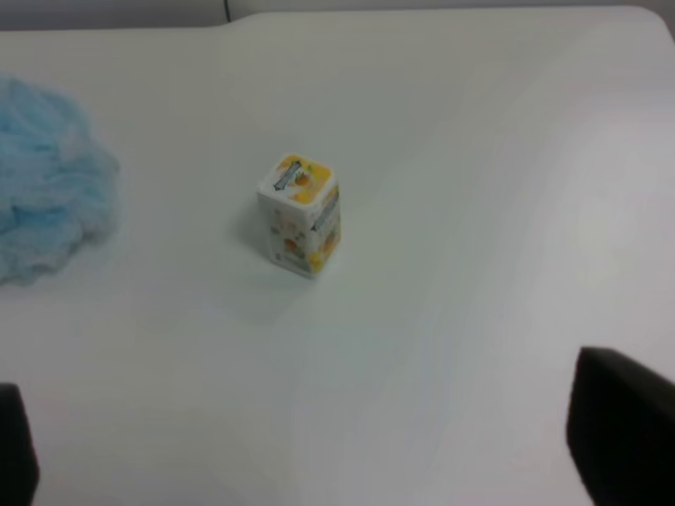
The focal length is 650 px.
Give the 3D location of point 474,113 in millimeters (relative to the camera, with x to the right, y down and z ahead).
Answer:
(110, -130, 551)

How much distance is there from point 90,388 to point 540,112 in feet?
1.345

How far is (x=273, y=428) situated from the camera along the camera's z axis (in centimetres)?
38.6

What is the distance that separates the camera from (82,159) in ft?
1.399

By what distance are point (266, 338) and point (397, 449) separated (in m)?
0.110

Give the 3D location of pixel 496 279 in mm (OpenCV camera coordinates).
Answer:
(105, 9, 449)

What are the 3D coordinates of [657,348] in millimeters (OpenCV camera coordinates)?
(200, 52, 416)

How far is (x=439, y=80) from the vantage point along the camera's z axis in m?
0.576

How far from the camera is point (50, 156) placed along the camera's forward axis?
1.353ft

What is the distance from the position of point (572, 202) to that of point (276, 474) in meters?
0.293

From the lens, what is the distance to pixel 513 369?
1.338 ft

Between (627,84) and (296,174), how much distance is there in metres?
0.338

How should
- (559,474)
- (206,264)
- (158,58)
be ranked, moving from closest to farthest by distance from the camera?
(559,474)
(206,264)
(158,58)

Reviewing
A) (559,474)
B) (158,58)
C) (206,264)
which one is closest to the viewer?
(559,474)

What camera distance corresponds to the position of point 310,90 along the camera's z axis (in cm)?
57.0

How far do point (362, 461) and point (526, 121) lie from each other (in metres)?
0.321

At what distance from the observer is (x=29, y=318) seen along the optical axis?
43.3cm

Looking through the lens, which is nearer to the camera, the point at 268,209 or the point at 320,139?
the point at 268,209

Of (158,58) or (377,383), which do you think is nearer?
(377,383)

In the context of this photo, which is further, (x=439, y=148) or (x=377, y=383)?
(x=439, y=148)

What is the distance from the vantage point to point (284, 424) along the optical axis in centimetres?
38.8

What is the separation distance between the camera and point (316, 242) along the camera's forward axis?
41.7cm

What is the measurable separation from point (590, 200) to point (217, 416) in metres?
0.313
